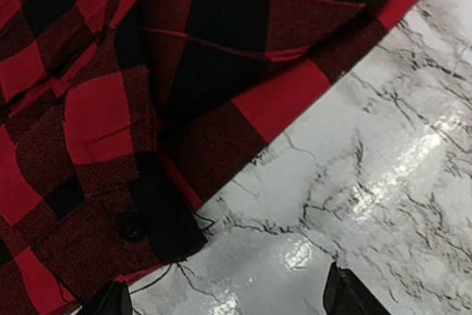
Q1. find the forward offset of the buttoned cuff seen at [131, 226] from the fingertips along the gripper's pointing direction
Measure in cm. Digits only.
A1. 4.8

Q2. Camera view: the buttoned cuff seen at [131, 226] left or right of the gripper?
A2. left

